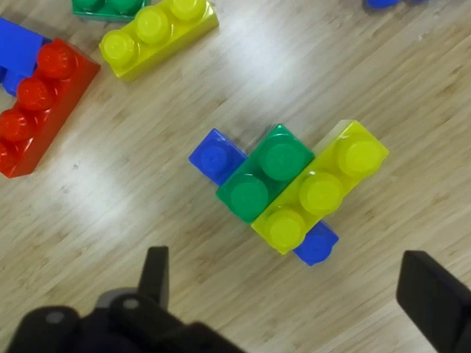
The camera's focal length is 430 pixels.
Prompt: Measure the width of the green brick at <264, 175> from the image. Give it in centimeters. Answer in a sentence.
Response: The width across the green brick at <264, 175> works out to 3.0 cm.

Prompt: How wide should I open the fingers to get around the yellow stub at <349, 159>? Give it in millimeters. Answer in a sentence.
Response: A grasp on the yellow stub at <349, 159> requires a jaw opening of about 32 mm.

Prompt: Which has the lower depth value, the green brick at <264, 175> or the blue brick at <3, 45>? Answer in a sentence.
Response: Between the green brick at <264, 175> and the blue brick at <3, 45>, the one more in the foreground is the green brick.

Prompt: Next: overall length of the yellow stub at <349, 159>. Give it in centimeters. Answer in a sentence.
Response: A ruler laid along the yellow stub at <349, 159> would read about 8.9 cm.

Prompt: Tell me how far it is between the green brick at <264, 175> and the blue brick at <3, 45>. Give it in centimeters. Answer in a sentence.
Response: From the green brick at <264, 175> to the blue brick at <3, 45> it is 25.6 cm.

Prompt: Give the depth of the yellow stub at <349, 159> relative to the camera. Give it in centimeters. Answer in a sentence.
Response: The range from the camera to the yellow stub at <349, 159> is 25.1 cm.

